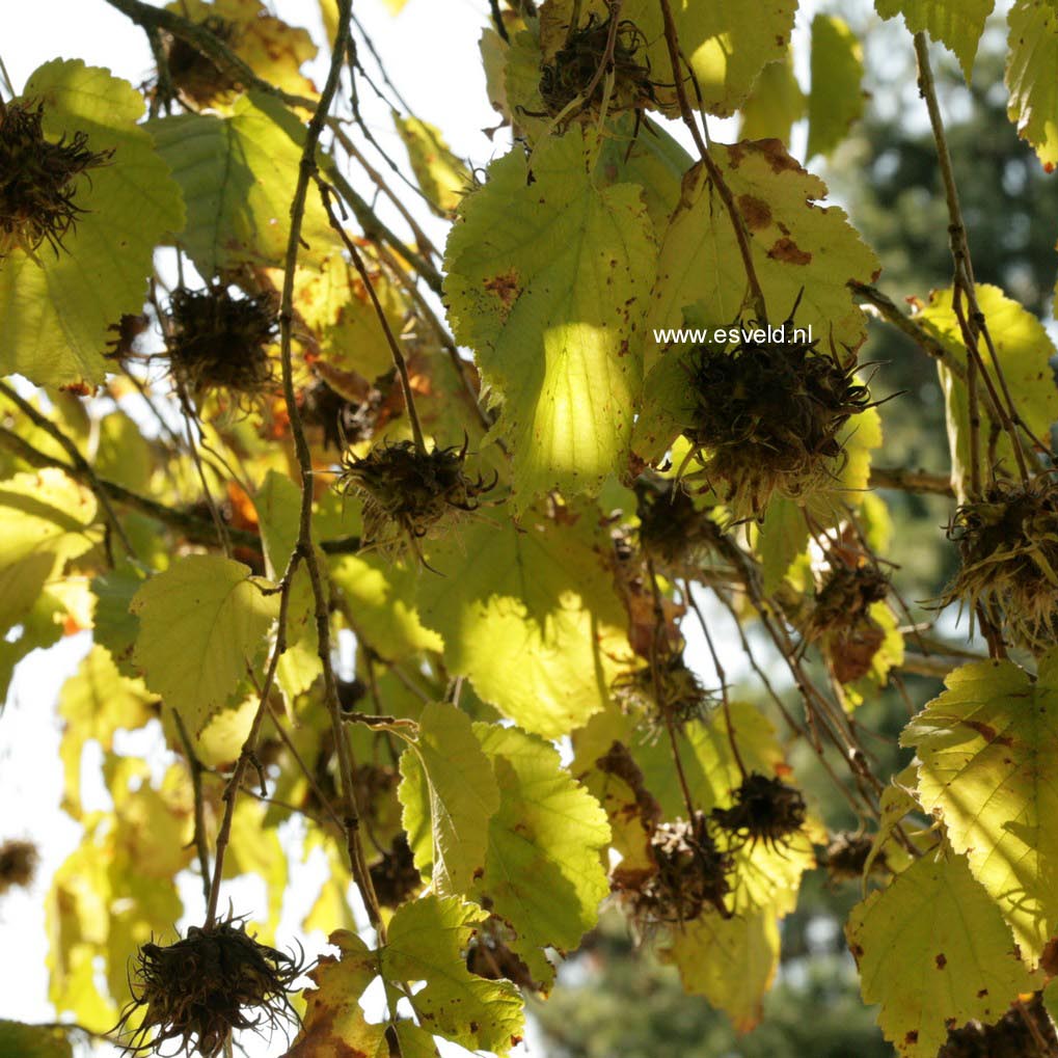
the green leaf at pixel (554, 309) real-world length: 8.8 centimetres
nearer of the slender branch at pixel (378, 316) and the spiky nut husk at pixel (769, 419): The spiky nut husk
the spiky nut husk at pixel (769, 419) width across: 4.7 centimetres
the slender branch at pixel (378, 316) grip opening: 0.2 centimetres
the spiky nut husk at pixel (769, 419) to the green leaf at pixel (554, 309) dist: 6.2 centimetres
